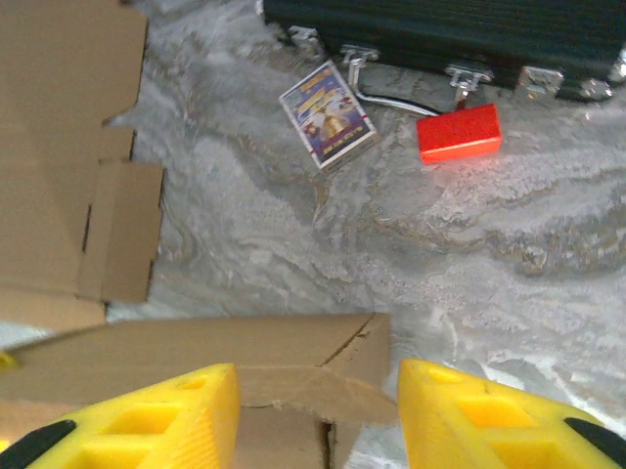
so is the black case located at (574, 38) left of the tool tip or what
No.
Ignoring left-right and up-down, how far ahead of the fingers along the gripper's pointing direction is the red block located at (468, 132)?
Around 22.9 cm.
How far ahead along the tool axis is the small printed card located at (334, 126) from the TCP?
Around 28.3 cm.
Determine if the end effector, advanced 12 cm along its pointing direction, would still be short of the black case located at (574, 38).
Yes.
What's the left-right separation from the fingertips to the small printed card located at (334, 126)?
Right 1.8 cm.
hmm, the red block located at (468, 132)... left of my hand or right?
Right.
